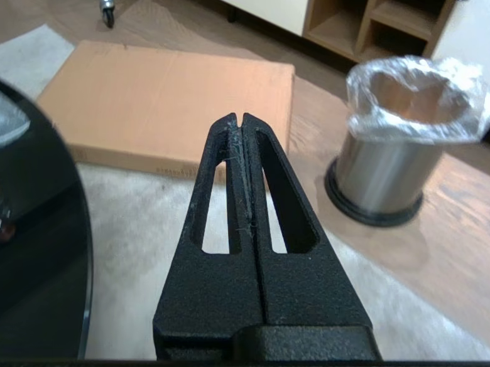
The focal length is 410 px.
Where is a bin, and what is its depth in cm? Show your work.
Position in the image: (386, 169)
Edges: (392, 226), (429, 58)
Size in the image = sqrt((429 - 392)^2 + (226 - 58)^2) = 172 px
True size ≈ 37.4 cm
Distance = focal length * true size / size in the image = 410 * 37.4 / 172 = 89.2 cm
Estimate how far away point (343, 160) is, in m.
0.94
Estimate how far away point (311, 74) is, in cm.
136.8
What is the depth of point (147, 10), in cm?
171.7
